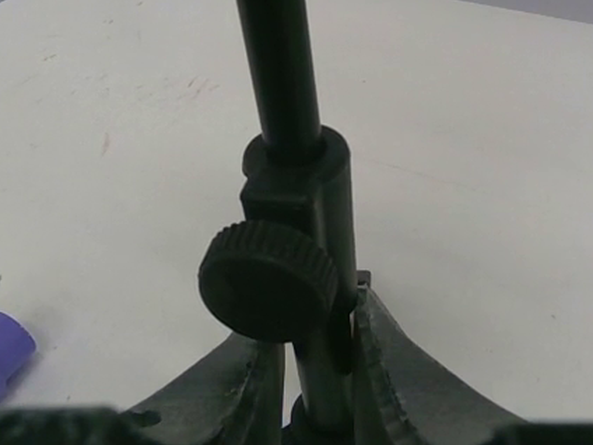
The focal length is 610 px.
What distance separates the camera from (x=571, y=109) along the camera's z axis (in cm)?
40.5

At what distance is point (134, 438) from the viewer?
0.035 meters

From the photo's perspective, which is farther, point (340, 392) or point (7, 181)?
point (7, 181)

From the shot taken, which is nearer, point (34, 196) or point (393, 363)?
point (393, 363)

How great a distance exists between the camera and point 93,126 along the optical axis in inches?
16.59

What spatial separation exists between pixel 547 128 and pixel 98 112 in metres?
0.308

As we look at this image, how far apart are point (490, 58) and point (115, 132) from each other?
0.936ft

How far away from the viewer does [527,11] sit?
1.776ft

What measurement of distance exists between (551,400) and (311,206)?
0.197 metres

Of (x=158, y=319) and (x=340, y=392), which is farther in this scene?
(x=158, y=319)

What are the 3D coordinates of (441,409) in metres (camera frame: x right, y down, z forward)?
(0.018, 0.024, 0.075)

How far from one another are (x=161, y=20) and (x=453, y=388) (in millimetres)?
524

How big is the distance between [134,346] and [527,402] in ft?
0.573

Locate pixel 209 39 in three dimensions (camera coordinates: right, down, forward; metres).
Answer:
(-0.072, -0.152, 0.510)

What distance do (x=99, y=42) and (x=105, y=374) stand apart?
1.116 feet

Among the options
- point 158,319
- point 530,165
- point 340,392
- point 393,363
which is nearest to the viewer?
point 393,363

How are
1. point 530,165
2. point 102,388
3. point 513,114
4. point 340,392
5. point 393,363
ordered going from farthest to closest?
point 513,114
point 530,165
point 102,388
point 340,392
point 393,363

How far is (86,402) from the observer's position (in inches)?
10.22

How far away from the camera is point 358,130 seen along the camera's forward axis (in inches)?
15.74

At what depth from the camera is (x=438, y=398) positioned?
0.267ft

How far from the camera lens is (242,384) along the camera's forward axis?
8.7cm

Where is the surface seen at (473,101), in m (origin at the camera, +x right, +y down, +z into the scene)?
(0.125, -0.085, 0.420)

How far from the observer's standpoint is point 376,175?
36.3 centimetres
